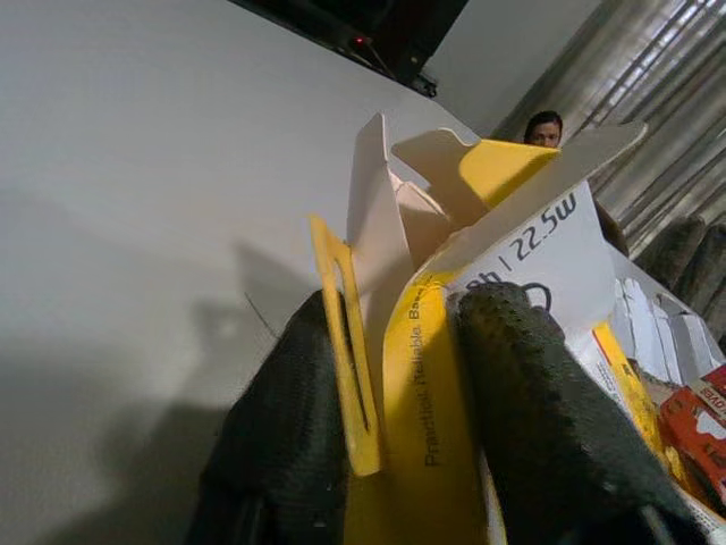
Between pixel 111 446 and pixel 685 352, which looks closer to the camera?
pixel 111 446

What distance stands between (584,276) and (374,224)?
66 mm

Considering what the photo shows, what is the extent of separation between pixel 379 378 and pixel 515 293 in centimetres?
3.3

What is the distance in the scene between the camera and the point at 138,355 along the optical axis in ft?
0.36

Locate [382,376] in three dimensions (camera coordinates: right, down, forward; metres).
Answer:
(0.003, 0.018, 0.082)

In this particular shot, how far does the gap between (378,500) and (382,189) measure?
61 mm

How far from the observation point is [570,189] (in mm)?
92

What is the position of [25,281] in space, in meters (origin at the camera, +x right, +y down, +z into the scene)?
(-0.080, 0.002, 0.107)

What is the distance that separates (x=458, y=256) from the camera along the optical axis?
9.2 cm

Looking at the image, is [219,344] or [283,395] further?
[219,344]

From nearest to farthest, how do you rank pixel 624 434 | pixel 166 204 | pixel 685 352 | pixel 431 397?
pixel 624 434 → pixel 431 397 → pixel 166 204 → pixel 685 352

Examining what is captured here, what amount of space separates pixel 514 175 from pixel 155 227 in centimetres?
10.9

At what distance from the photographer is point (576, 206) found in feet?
0.36

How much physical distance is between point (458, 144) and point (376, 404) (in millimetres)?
69

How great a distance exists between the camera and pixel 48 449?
0.283 ft

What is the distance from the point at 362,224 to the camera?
0.10 meters

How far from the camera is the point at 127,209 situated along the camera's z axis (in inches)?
5.71

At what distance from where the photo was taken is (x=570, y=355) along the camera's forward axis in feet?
0.24

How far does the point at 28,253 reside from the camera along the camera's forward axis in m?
0.11

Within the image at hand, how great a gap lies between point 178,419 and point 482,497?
0.224ft

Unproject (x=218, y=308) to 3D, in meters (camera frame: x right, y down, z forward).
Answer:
(-0.045, 0.011, 0.139)

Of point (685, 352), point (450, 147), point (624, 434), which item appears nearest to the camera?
point (624, 434)

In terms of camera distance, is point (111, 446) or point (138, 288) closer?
point (111, 446)
